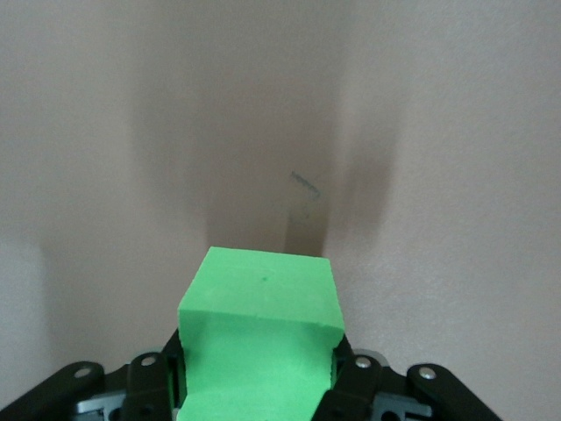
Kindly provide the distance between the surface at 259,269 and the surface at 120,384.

The 3D distance between the surface at 259,269 and the surface at 120,384 comes to 0.069 m.

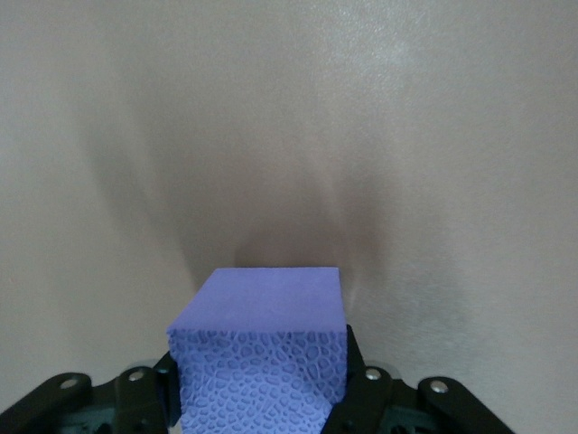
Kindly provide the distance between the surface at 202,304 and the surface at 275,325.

The 3D distance between the surface at 202,304 and the surface at 275,325 comes to 0.034 m.

